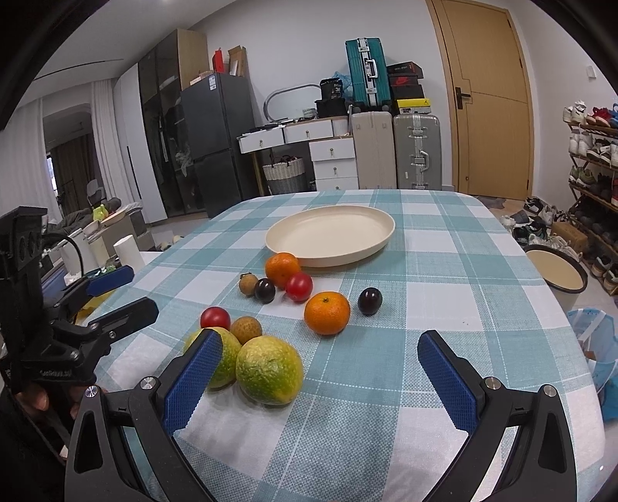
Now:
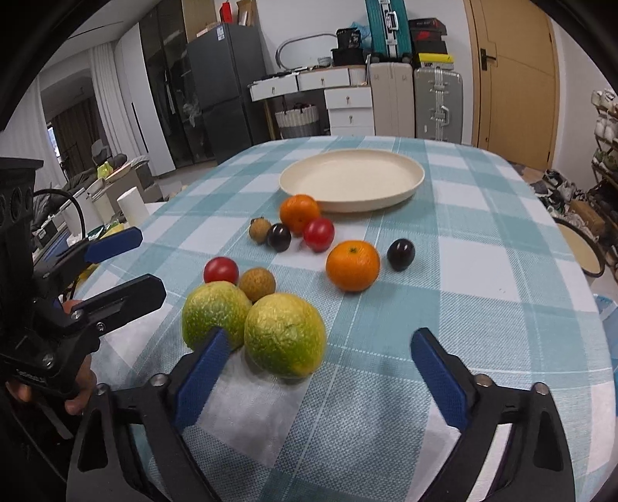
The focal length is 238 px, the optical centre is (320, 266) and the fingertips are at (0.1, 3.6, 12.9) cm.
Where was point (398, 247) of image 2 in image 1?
[366, 295]
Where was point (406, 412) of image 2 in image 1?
[375, 431]
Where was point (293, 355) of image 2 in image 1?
[274, 383]
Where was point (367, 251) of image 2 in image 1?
[338, 300]
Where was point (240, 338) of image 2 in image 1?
[232, 373]
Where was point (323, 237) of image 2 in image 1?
[302, 289]
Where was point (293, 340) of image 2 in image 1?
[274, 371]
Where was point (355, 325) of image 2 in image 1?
[329, 362]
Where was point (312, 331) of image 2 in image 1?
[290, 364]
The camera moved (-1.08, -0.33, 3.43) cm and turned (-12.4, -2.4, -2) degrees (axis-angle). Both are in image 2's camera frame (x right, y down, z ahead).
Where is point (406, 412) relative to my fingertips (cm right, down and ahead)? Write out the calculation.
Same point in image 1: (375, 431)
Lens distortion: too large to triangulate
Depth ≈ 11.3 cm
Right of the camera ≈ 5.0 cm
Down from the camera ≈ 8.5 cm
From the fingertips = (right, down, depth) − fingertips = (5.0, 8.5, 11.3) − (0.1, 3.6, 12.9) = (4.9, 4.9, -1.6) cm
Between the fingers? no
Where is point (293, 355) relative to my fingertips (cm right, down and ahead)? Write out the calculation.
Same point in image 1: (274, 383)
Lens distortion: too large to triangulate
Depth ≈ 11.5 cm
Right of the camera ≈ -1.4 cm
Down from the camera ≈ 4.5 cm
From the fingertips = (right, down, depth) − fingertips = (-1.4, 4.5, 11.5) − (0.1, 3.6, 12.9) = (-1.5, 0.9, -1.4) cm
Between the fingers? yes
